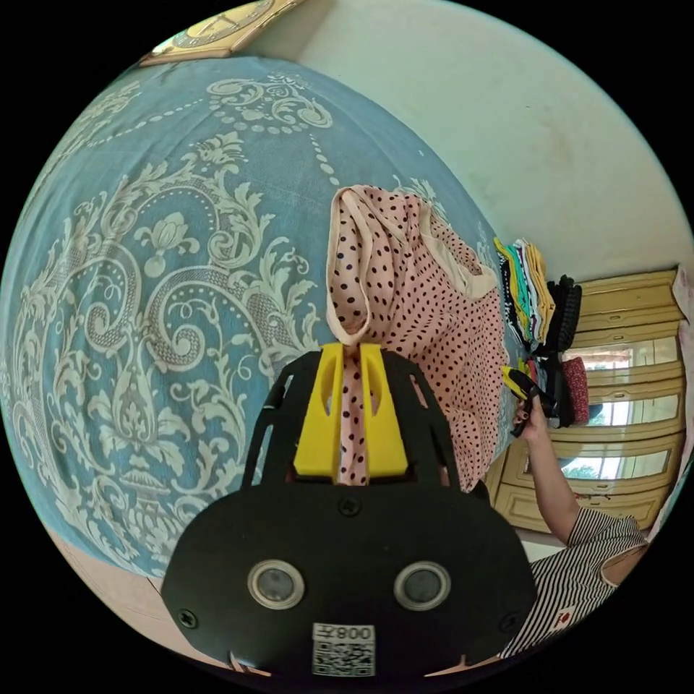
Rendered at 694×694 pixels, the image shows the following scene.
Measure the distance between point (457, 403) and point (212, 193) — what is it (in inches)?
19.63

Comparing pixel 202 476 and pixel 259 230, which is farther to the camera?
pixel 259 230

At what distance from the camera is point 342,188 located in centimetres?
22.4

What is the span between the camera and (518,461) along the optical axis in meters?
1.209

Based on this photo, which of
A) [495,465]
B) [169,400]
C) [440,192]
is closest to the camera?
[169,400]

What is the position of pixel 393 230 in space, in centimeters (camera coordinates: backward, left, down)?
(-26.3, -6.5, -18.0)

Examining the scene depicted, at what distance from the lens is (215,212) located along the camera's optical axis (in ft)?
0.485

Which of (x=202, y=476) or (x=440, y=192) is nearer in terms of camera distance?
(x=202, y=476)

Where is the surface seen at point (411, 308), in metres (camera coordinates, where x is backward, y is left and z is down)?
(-0.293, -0.093, -0.068)

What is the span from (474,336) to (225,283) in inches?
19.12

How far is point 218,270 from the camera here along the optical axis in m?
0.153

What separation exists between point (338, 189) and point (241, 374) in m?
0.276

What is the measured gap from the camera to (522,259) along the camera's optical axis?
67.4 cm

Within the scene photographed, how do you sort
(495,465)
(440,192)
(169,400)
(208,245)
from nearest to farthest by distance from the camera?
1. (169,400)
2. (208,245)
3. (440,192)
4. (495,465)

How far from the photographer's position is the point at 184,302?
5.32 inches

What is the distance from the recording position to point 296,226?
200 mm

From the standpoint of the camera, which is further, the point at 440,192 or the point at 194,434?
the point at 440,192

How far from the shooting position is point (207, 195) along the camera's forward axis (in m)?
0.140

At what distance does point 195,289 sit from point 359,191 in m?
0.241

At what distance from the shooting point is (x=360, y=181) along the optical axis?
0.860 ft

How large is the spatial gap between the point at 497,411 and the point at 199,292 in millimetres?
719

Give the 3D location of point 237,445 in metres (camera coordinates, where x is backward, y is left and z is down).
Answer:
(-0.152, 0.098, 0.081)

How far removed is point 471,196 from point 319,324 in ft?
3.381
